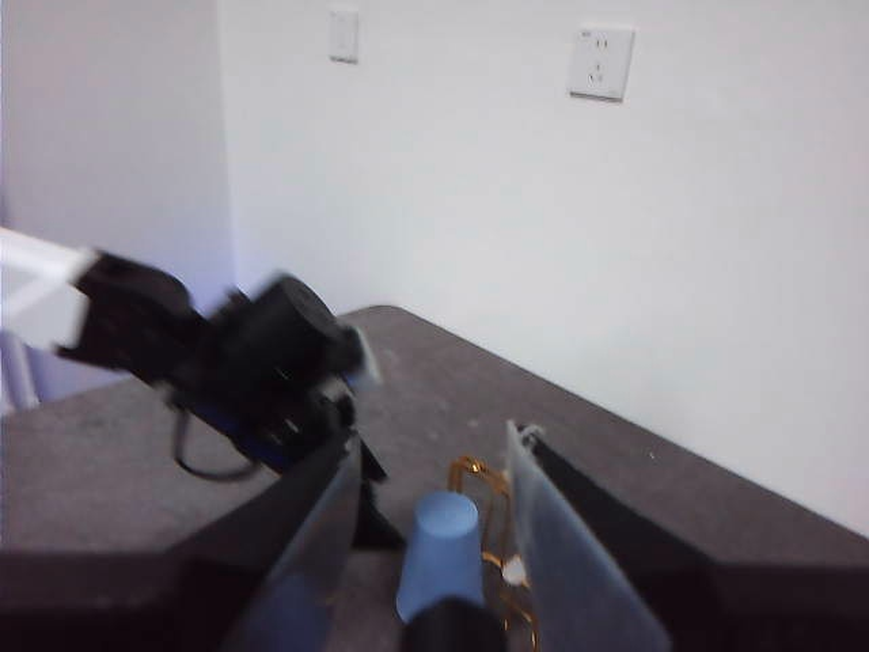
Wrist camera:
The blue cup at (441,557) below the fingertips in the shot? Yes
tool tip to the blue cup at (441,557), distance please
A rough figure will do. Around 42cm
